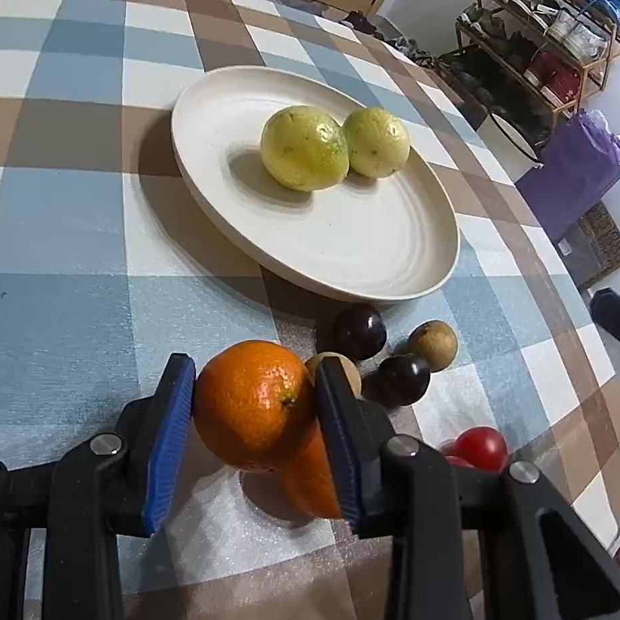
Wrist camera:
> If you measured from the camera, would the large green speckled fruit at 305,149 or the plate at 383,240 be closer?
The large green speckled fruit
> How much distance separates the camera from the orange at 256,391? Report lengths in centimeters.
11.0 centimeters
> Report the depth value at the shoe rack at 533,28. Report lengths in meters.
1.452 meters
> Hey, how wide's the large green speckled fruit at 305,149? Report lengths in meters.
0.063 meters
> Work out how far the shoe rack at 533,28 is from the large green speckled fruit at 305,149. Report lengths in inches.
81.5 inches
